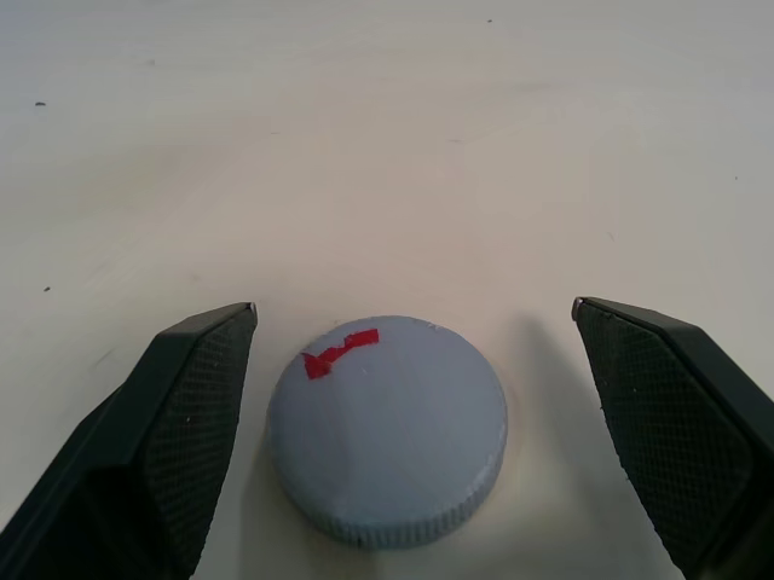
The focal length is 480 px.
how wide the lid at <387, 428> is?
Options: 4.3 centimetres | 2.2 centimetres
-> 4.3 centimetres
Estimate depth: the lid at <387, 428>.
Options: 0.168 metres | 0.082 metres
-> 0.082 metres
